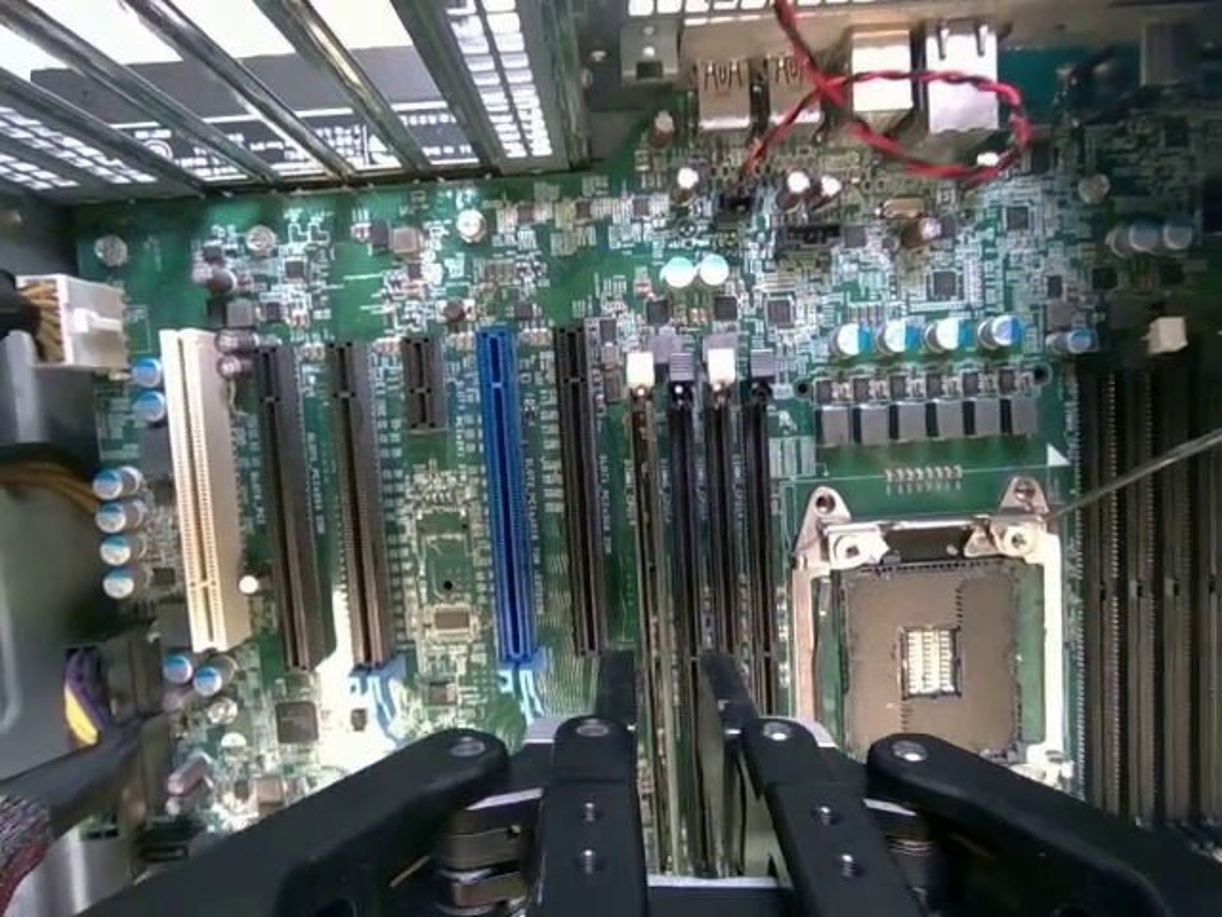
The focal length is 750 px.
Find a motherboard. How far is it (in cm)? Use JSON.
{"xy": [464, 438], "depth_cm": 21.1}
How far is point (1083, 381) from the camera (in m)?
0.21
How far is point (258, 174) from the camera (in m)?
0.20
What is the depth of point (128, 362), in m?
0.21
